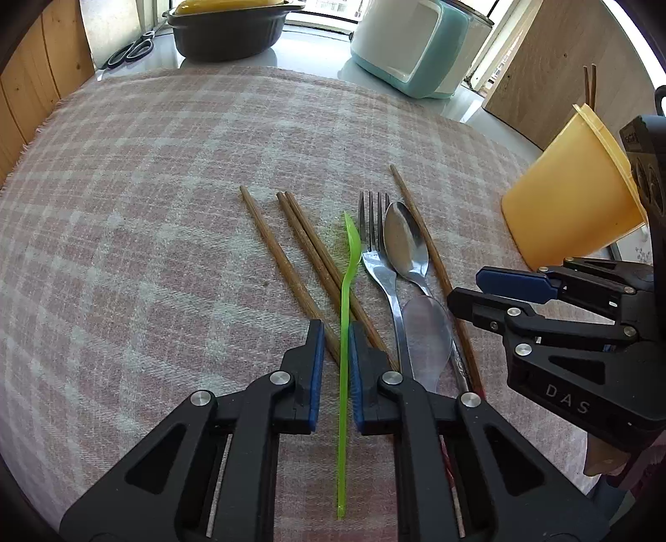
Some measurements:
> If the photo were cut along a vertical line running between the single wooden chopstick at column 279, row 259 and the metal spoon at column 406, row 246, which piece would hold the metal spoon at column 406, row 246, the left or right one?
Right.
> Which side of the checked cloth at column 166, row 187 would you tap to send it toward the middle of the picture, left or right?
Left.
> If the left half of the photo were blacked out, could you still see the part of the checked cloth at column 166, row 187?
No.
